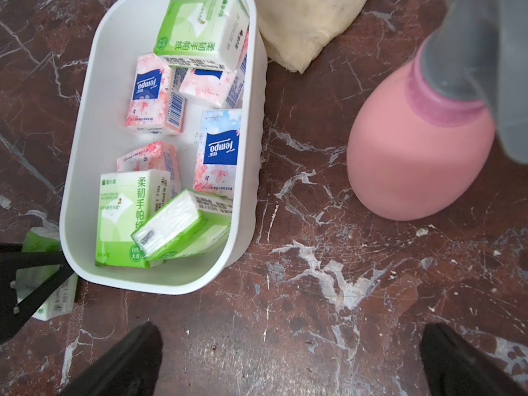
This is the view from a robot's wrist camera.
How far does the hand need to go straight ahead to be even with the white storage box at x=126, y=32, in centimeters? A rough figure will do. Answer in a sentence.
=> Projected onto the approach axis, the distance from the fingertips to the white storage box at x=126, y=32 comes to 25 centimeters.
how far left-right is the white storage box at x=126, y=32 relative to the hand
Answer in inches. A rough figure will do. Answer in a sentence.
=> The lateral offset of the white storage box at x=126, y=32 from the gripper fingertips is 7 inches left.
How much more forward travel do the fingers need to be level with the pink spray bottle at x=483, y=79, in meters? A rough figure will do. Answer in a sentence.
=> To be level with the pink spray bottle at x=483, y=79, the gripper must still advance 0.01 meters.
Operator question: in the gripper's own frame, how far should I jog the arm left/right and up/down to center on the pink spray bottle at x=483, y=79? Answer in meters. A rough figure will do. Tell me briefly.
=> You'd move 0.05 meters right and 0.08 meters up.
